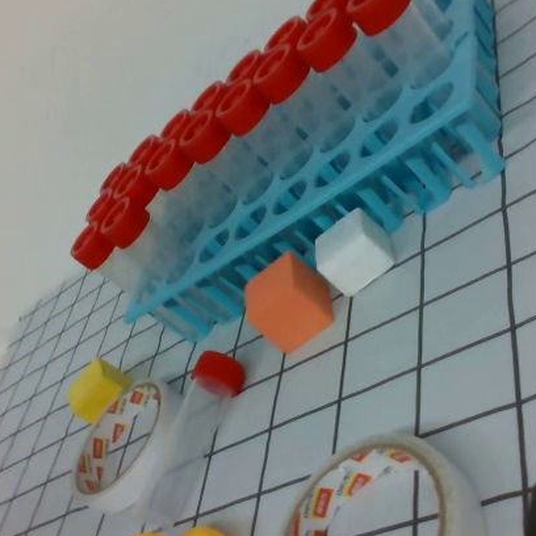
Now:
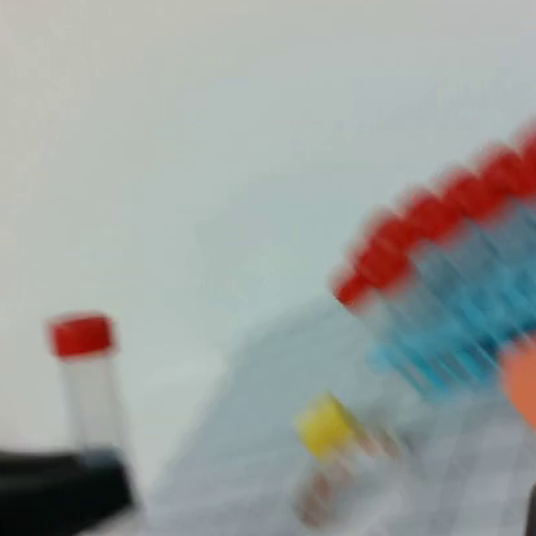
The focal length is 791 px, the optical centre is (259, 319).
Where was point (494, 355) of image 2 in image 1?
[243, 287]
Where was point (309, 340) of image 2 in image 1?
[80, 306]
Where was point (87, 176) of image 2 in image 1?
out of view
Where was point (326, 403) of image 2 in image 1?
[92, 364]
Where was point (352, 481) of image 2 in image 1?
[128, 436]
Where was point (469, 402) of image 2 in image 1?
[228, 338]
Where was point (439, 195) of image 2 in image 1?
[168, 136]
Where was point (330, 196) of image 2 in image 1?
[78, 155]
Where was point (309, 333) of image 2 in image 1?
[79, 298]
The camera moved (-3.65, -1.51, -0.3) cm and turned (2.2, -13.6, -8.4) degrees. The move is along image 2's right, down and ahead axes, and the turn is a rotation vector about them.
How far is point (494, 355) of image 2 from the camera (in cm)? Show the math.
Match in image 1: (243, 287)
Lens distortion: small
Without the rotation = (243, 287) rotated by (-2.2, 13.6, 8.4) degrees = (436, 329)
Shift in x = 436 - 494 = -58 px
Pixels from centre = 436 - 259 = 177 px
Depth = (focal length * move right - pixels from centre * move ahead) / shift = (791 * (-3.65) - 177 * (-0.3)) / (-58) = (-2887.15 - (-53.1)) / (-58) = -2834.05 / (-58) = 48.9 cm
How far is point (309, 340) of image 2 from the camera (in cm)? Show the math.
Match in image 1: (80, 306)
Lens distortion: small
Without the rotation = (80, 306) rotated by (-2.2, 13.6, 8.4) degrees = (272, 325)
Shift in x = 272 - 309 = -37 px
Pixels from centre = 272 - 259 = 13 px
Depth = (focal length * move right - pixels from centre * move ahead) / shift = (791 * (-3.65) - 13 * (-0.3)) / (-37) = (-2887.15 - (-3.9)) / (-37) = -2883.25 / (-37) = 77.9 cm
